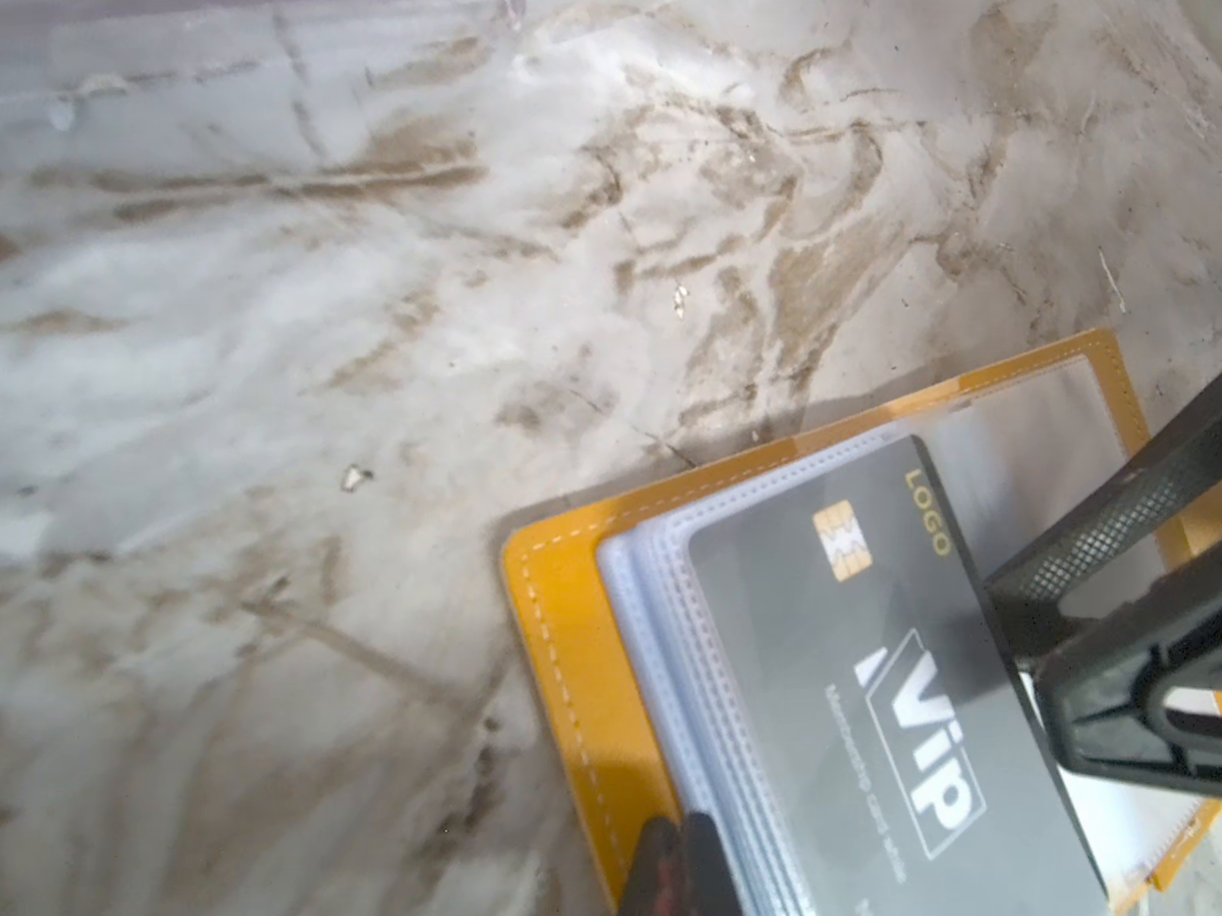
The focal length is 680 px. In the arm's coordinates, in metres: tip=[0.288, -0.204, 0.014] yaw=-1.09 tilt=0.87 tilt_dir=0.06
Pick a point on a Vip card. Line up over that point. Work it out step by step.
Vip card: pixel (881, 677)
Spot straight below the gripper: (648, 859)
Offset right in the image ≈ 0.033 m
Offset up in the image ≈ 0.024 m
Image right, in the arm's axes = (cos(yaw), sin(yaw)) = (cos(-1.09), sin(-1.09)) = (0.462, -0.887)
Image up, in the arm's axes = (-sin(yaw), cos(yaw)) = (0.887, 0.462)
Move = offset right · image right + offset up · image up = 0.033 · (0.462, -0.887) + 0.024 · (0.887, 0.462) = (0.037, -0.018) m
New position = tip + move = (0.288, -0.204) + (0.037, -0.018) = (0.325, -0.222) m
Length of the move = √(0.037² + (-0.018)²) = 0.041 m
Lined up before moving (within 0.02 m)? 0.041 ≥ 0.02, so no
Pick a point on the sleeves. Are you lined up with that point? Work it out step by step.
Sleeves: pixel (649, 574)
Spot straight below the gripper: (648, 859)
Offset right in the image ≈ -0.006 m
Offset up in the image ≈ 0.038 m
Image right, in the arm's axes = (cos(yaw), sin(yaw)) = (cos(-1.09), sin(-1.09)) = (0.462, -0.887)
Image up, in the arm's axes = (-sin(yaw), cos(yaw)) = (0.887, 0.462)
Move = offset right · image right + offset up · image up = -0.006 · (0.462, -0.887) + 0.038 · (0.887, 0.462) = (0.031, 0.023) m
New position = tip + move = (0.288, -0.204) + (0.031, 0.023) = (0.319, -0.181) m
Length of the move = √(0.031² + 0.023²) = 0.039 m
Lined up (within 0.02 m)? 0.039 ≥ 0.02, so no
